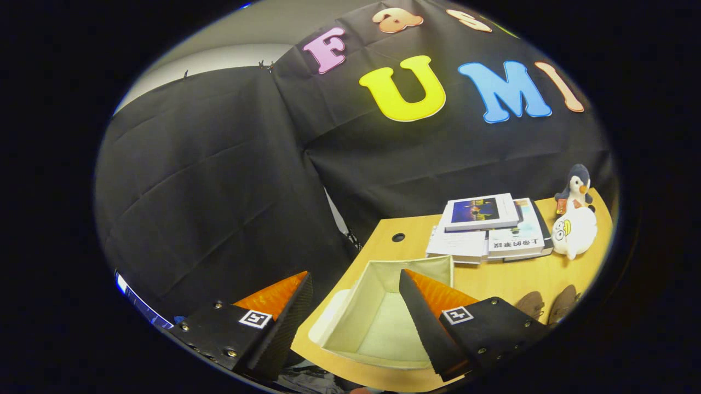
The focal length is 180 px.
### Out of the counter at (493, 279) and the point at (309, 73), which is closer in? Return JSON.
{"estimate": "counter at (493, 279)"}

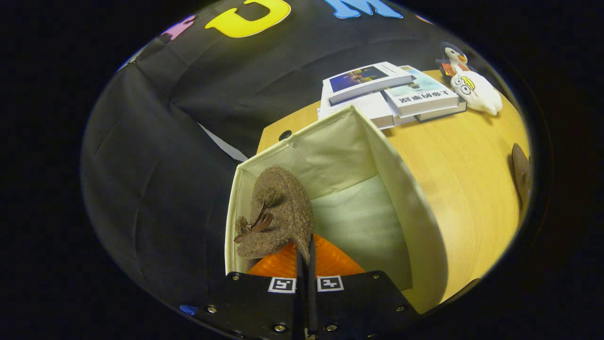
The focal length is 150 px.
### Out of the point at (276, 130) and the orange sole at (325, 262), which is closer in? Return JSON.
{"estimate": "orange sole at (325, 262)"}

